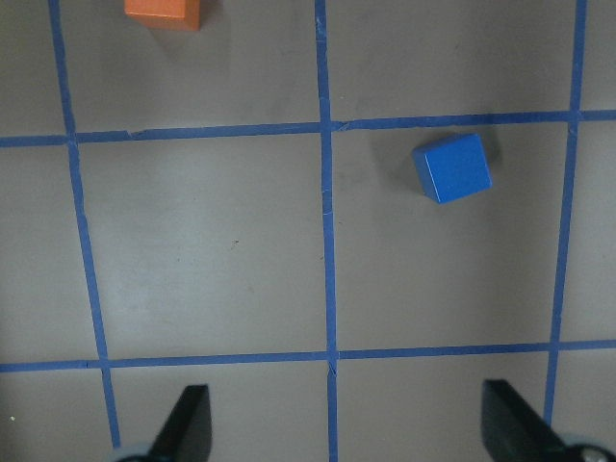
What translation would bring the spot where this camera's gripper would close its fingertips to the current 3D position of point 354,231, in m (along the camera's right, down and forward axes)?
(0.030, -0.057, 0.290)

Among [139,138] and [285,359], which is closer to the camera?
[139,138]

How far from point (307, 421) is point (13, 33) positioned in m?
0.488

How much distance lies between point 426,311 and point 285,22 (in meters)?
0.318

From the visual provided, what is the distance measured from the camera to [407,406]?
493 millimetres

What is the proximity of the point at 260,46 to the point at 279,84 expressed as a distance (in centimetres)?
3.7

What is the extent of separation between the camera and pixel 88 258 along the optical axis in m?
0.456

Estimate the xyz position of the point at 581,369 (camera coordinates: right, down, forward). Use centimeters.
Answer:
(29.2, 15.4, 48.4)

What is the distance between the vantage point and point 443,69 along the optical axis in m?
0.416

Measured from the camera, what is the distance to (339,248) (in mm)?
454

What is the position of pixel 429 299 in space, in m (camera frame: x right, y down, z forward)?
(0.121, 0.075, 0.466)

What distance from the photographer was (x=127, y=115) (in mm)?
425

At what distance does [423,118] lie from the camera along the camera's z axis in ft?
1.396

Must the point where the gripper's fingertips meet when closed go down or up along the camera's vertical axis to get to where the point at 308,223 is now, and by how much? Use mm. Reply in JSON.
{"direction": "up", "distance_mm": 64}

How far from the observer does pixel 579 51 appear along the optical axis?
1.353ft

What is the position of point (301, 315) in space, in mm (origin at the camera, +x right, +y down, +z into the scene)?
(-13, 92, 469)

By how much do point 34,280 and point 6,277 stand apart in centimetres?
2.9

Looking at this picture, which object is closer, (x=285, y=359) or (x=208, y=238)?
(x=208, y=238)

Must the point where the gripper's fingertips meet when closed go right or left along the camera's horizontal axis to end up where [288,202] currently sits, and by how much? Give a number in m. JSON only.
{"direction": "left", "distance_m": 0.036}

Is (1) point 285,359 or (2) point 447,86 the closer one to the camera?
(2) point 447,86

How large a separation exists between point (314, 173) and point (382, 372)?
22.7 centimetres

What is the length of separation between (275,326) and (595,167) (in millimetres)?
359

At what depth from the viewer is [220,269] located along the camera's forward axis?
1.503ft

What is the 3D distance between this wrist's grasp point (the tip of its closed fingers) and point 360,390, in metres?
0.352

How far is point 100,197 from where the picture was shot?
0.442 meters
